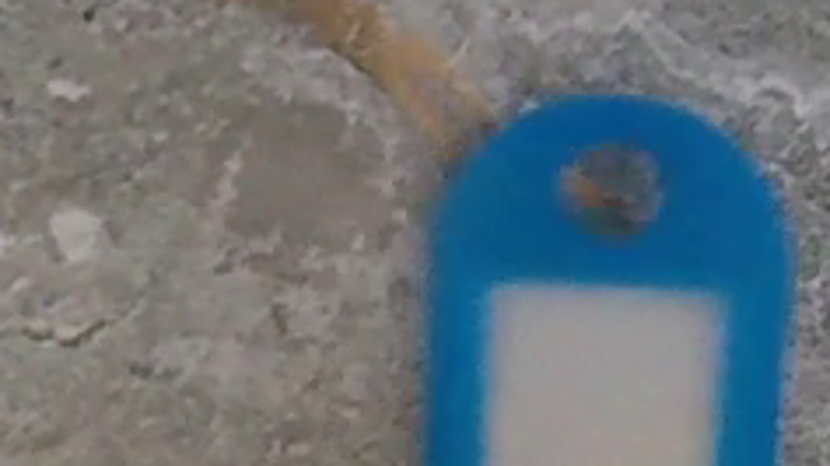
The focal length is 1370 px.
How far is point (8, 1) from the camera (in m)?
0.08
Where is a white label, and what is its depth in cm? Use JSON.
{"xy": [604, 432], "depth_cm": 9.2}
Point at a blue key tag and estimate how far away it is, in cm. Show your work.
Pixel: (611, 282)
Edge pixels: (428, 449), (775, 462)
Apparent span = √((775 − 428)² + (462 − 449)²) = 347 px
Physical span ≈ 2.4 cm
Distance = focal length × physical span / apparent span = 1370 × 2.4 / 347 = 9.5 cm
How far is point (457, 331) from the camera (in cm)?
8.8
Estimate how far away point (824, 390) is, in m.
0.09
